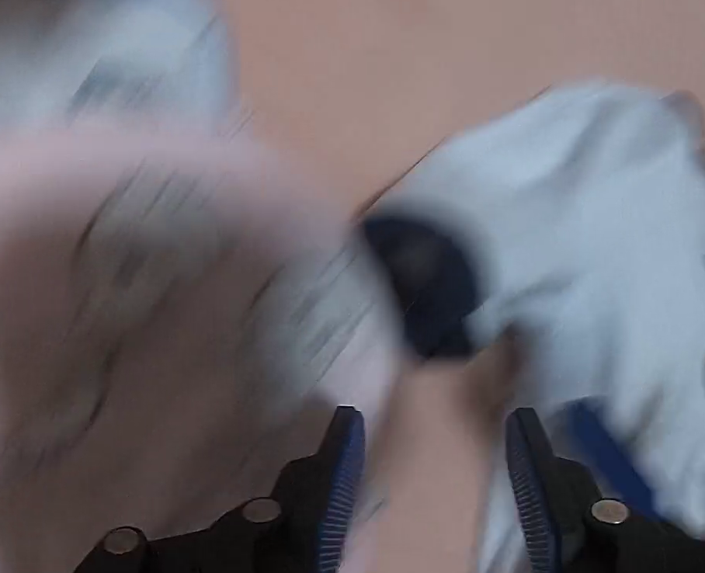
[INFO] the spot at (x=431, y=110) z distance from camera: 226 millimeters
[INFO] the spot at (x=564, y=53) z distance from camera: 266 millimeters
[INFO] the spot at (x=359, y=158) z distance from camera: 209 millimeters
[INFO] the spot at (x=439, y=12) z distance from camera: 225 millimeters
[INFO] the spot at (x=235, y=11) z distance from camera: 178 millimeters
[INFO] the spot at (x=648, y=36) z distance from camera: 311 millimeters
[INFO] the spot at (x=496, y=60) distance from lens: 243 millimeters
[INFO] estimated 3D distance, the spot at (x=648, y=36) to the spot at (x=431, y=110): 254 millimeters
